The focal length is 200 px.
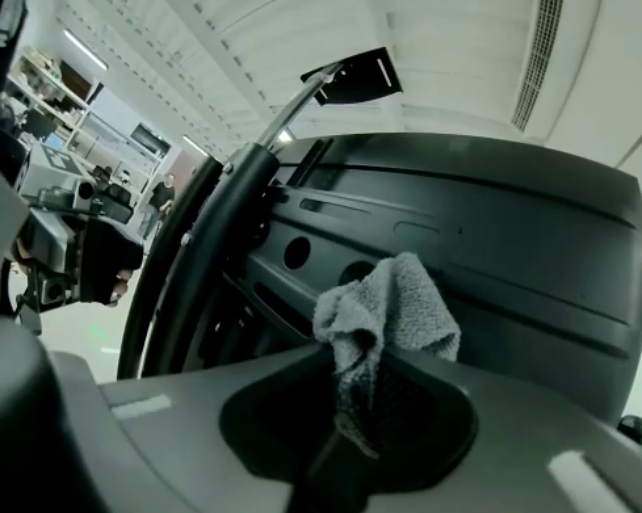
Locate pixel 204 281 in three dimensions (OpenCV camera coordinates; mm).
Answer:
(-124, 27, 202)

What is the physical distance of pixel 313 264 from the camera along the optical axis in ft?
0.497

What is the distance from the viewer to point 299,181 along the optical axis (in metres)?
0.319

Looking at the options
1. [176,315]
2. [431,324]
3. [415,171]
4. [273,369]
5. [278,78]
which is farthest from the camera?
[278,78]

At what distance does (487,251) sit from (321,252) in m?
0.157

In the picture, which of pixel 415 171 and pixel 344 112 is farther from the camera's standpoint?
pixel 344 112

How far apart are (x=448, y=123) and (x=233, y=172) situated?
1.804 m

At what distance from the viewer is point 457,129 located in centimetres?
120.3

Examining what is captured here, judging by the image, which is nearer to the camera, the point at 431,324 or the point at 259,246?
the point at 431,324

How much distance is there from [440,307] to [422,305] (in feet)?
0.035

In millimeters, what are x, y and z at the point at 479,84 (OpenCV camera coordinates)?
(997, -1137, 770)

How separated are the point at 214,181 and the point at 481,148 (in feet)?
1.532

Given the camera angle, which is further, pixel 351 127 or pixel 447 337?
pixel 351 127

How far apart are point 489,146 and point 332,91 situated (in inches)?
16.37

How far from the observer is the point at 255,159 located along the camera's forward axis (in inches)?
8.19

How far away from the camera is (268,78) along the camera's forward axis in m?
1.707

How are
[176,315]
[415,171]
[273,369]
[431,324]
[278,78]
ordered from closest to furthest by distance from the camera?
1. [273,369]
2. [431,324]
3. [176,315]
4. [415,171]
5. [278,78]

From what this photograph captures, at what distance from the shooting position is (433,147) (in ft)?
0.808

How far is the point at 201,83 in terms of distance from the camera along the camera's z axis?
7.206 ft

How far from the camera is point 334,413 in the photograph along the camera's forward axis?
94 mm

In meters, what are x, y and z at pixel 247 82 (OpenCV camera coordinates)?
(-0.947, -2.010, 1.833)

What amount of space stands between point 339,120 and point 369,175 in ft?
6.947

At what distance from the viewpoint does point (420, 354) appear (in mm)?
78
